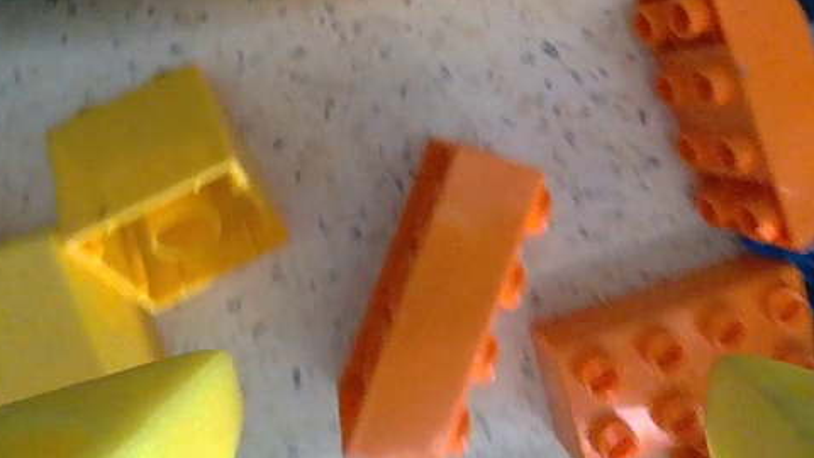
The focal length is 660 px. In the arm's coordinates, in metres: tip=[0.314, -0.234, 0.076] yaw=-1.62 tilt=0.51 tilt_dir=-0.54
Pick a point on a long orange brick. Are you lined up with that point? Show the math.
Long orange brick: at (438, 307)
Where the gripper would land: (428, 322)
Gap right in the picture: about 0.002 m
Gap up in the picture: about 0.003 m
Picture right, in the arm's axes = (cos(yaw), sin(yaw)) = (cos(-1.62), sin(-1.62)) = (-0.049, -0.999)
Picture up, in the arm's axes = (-sin(yaw), cos(yaw)) = (0.999, -0.049)
Move = gap right * picture right + gap up * picture up = 0.002 * (-0.049, -0.999) + 0.003 * (0.999, -0.049) = (0.003, -0.002) m
Target = tip + move = (0.314, -0.234) + (0.003, -0.002) = (0.317, -0.236) m
Length of the move = sqrt(0.003^2 + (-0.002)^2) = 0.004 m
Lined up (within 0.02 m)? 0.004 < 0.02, so yes
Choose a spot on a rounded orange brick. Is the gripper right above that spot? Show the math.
Rounded orange brick: at (752, 104)
Where the gripper would land: (428, 322)
Gap right in the picture: about 0.068 m
Gap up in the picture: about 0.041 m
Picture right, in the arm's axes = (cos(yaw), sin(yaw)) = (cos(-1.62), sin(-1.62)) = (-0.049, -0.999)
Picture up, in the arm's axes = (-sin(yaw), cos(yaw)) = (0.999, -0.049)
Move = gap right * picture right + gap up * picture up = 0.068 * (-0.049, -0.999) + 0.041 * (0.999, -0.049) = (0.038, -0.070) m
Target = tip + move = (0.314, -0.234) + (0.038, -0.070) = (0.352, -0.304) m
Length of the move = sqrt(0.038^2 + (-0.070)^2) = 0.080 m
Lined up (within 0.02 m)? 0.080 >= 0.02, so no
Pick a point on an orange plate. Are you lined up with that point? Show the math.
Orange plate: at (667, 375)
Where the gripper would land: (428, 322)
Gap right in the picture: about 0.057 m
Gap up in the picture: about -0.019 m
Picture right, in the arm's axes = (cos(yaw), sin(yaw)) = (cos(-1.62), sin(-1.62)) = (-0.049, -0.999)
Picture up, in the arm's axes = (-sin(yaw), cos(yaw)) = (0.999, -0.049)
Move = gap right * picture right + gap up * picture up = 0.057 * (-0.049, -0.999) + (-0.019) * (0.999, -0.049) = (-0.022, -0.056) m
Target = tip + move = (0.314, -0.234) + (-0.022, -0.056) = (0.292, -0.290) m
Length of the move = sqrt((-0.022)^2 + (-0.056)^2) = 0.060 m
Lined up (within 0.02 m)? 0.060 >= 0.02, so no
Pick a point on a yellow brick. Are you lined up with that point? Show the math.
Yellow brick: at (158, 189)
Where the gripper would land: (428, 322)
Gap right in the picture: about -0.047 m
Gap up in the picture: about 0.027 m
Picture right, in the arm's axes = (cos(yaw), sin(yaw)) = (cos(-1.62), sin(-1.62)) = (-0.049, -0.999)
Picture up, in the arm's axes = (-sin(yaw), cos(yaw)) = (0.999, -0.049)
Move = gap right * picture right + gap up * picture up = -0.047 * (-0.049, -0.999) + 0.027 * (0.999, -0.049) = (0.029, 0.046) m
Target = tip + move = (0.314, -0.234) + (0.029, 0.046) = (0.343, -0.188) m
Length of the move = sqrt(0.029^2 + 0.046^2) = 0.054 m
Lined up (within 0.02 m)? 0.054 >= 0.02, so no
